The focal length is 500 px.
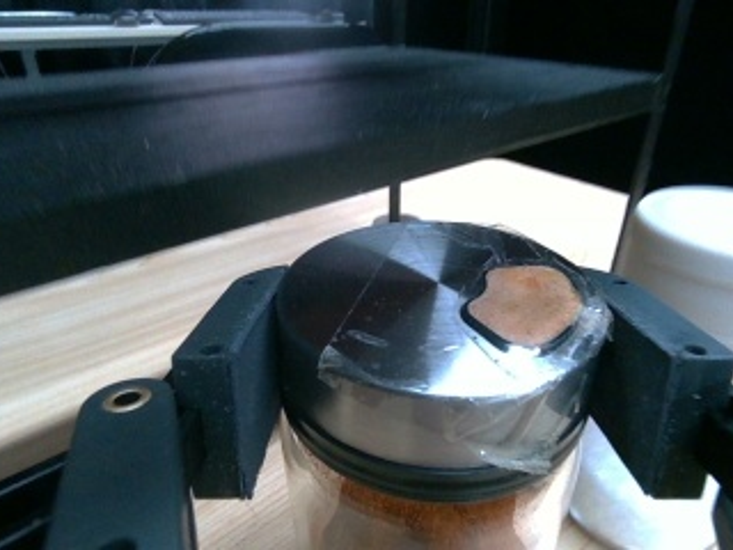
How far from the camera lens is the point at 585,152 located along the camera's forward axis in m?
1.251

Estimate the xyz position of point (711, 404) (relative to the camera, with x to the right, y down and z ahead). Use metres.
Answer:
(0.048, 0.018, 0.068)

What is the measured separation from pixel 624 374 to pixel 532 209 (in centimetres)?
35.5

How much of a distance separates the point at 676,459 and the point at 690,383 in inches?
0.47

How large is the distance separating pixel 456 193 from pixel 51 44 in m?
1.277

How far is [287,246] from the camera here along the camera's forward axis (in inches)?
13.71

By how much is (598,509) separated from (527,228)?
0.820 feet

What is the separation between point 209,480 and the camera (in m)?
0.074

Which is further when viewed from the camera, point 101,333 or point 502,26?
point 502,26

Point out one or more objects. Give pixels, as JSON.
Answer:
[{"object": "spice jar", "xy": [431, 344]}]

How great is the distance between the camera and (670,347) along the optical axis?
7.0 centimetres

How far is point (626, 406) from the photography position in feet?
0.255

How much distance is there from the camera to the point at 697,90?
3.305ft

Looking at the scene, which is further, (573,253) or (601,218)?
(601,218)

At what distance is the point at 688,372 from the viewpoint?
0.221 ft

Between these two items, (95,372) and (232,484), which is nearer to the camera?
(232,484)

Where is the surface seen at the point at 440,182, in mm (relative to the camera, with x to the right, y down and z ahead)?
(71, -89, 475)

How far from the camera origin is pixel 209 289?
11.65 inches
